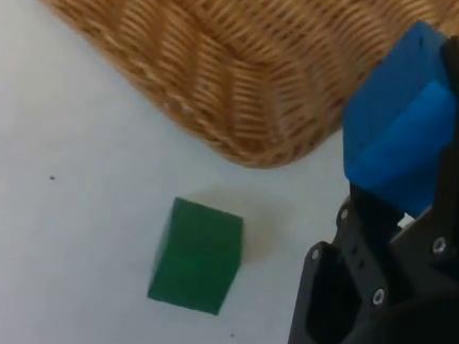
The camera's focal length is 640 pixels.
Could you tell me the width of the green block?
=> approx. 50 mm
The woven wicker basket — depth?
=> approx. 361 mm
